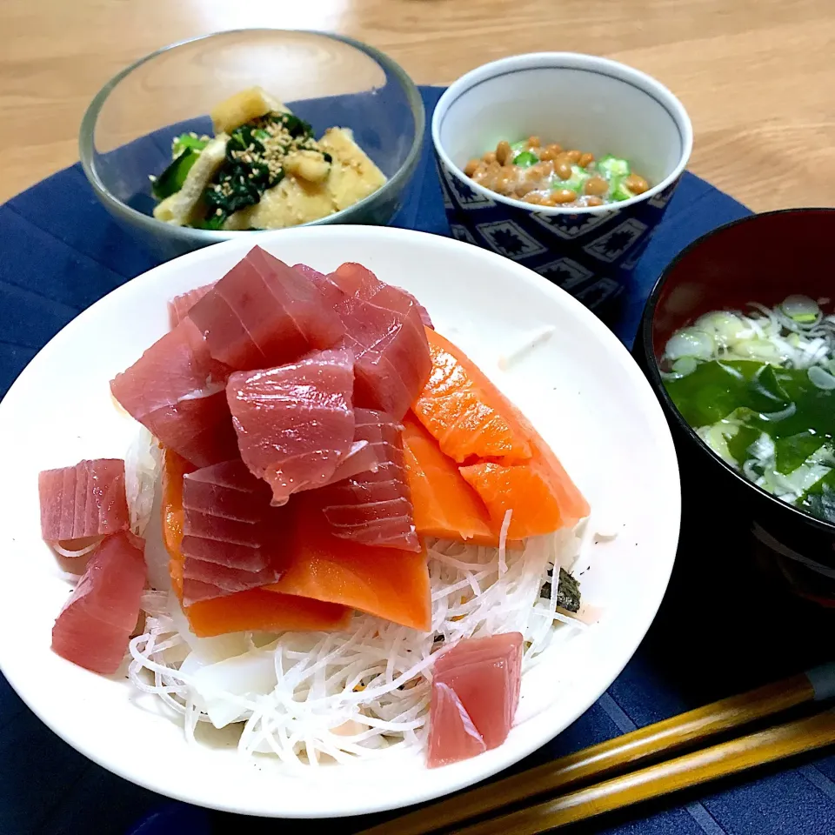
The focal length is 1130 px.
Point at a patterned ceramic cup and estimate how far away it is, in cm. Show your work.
Pixel: (571, 123)
Edge pixels: (474, 70), (644, 248)
Size in the image = sqrt((644 - 474)^2 + (248 - 70)^2) = 246 px
Real size ≈ 8.9 cm
Depth = focal length * real size / size in the image = 1130 * 8.9 / 246 = 40.9 cm
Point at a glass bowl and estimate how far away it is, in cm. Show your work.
Pixel: (230, 70)
Edge pixels: (79, 143), (418, 94)
Size in the image = sqrt((418 - 79)^2 + (143 - 94)^2) = 343 px
Real size ≈ 14.0 cm
Depth = focal length * real size / size in the image = 1130 * 14.0 / 343 = 46.1 cm
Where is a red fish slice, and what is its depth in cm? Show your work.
Pixel: (294, 420)
Edge pixels: (273, 502), (323, 350)
Size in the image = sqrt((323 - 273)^2 + (502 - 350)^2) = 160 px
Real size ≈ 3.8 cm
Depth = focal length * real size / size in the image = 1130 * 3.8 / 160 = 26.8 cm
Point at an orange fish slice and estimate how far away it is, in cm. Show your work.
Pixel: (242, 601)
Edge pixels: (162, 514), (339, 629)
Size in the image = sqrt((339 - 162)^2 + (629 - 514)^2) = 211 px
Real size ≈ 5.4 cm
Depth = focal length * real size / size in the image = 1130 * 5.4 / 211 = 28.9 cm
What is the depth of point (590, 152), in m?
0.436
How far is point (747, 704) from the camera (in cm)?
31.1
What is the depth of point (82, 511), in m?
0.302
